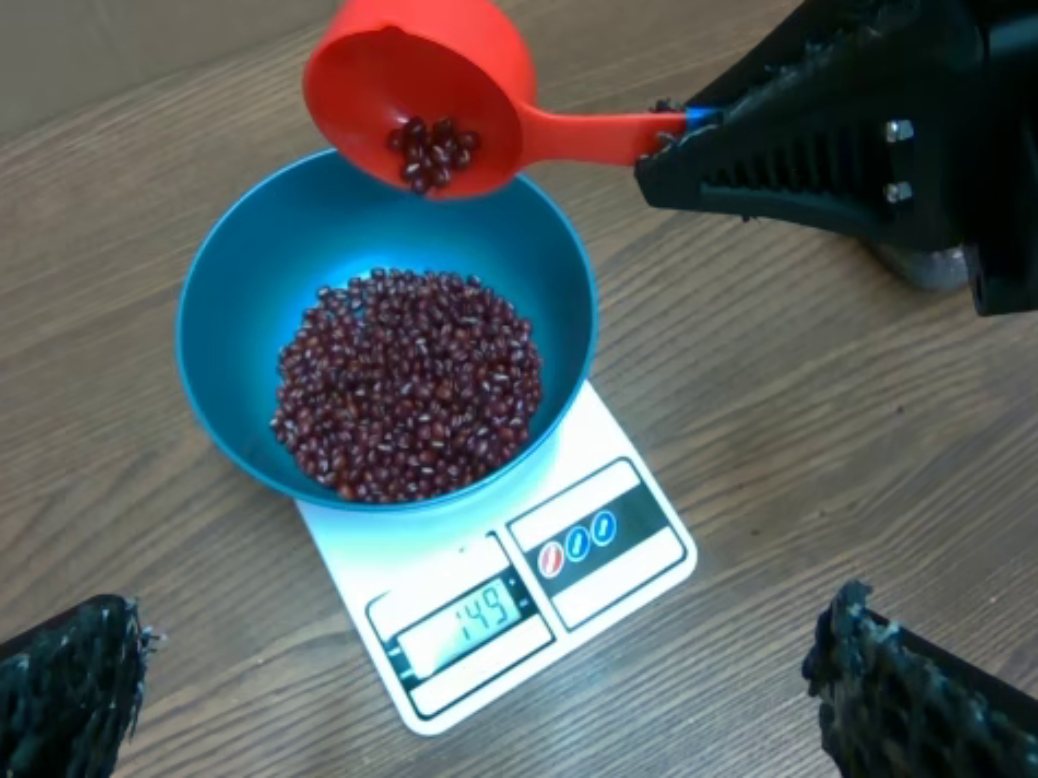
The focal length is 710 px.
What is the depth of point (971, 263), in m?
0.173
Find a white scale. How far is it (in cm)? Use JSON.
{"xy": [508, 571], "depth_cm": 32.2}
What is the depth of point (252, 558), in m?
0.344
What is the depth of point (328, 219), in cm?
33.7
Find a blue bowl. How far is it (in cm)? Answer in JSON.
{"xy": [322, 224], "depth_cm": 33.6}
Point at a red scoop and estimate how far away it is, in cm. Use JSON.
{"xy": [420, 55], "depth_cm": 17.9}
